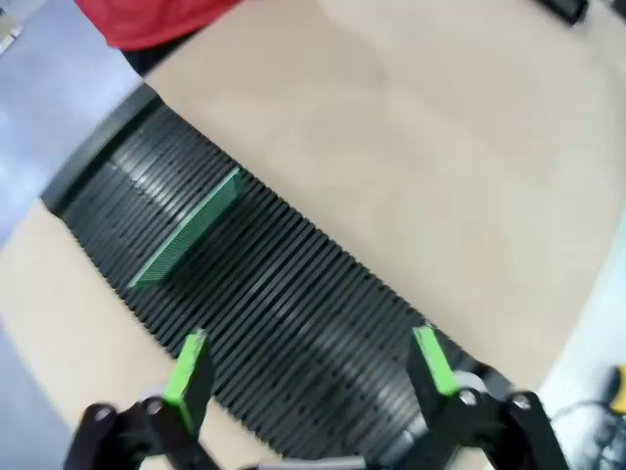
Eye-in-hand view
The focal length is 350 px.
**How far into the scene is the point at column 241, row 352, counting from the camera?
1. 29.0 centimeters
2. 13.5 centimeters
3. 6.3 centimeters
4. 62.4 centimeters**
1

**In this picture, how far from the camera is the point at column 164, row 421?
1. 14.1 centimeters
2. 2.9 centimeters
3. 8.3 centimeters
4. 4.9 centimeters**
3

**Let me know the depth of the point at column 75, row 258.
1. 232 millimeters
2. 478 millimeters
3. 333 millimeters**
3

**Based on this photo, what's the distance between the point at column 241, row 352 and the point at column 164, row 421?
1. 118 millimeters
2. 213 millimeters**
2

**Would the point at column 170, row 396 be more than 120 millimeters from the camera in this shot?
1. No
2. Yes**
1

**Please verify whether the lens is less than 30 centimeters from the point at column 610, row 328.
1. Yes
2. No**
2

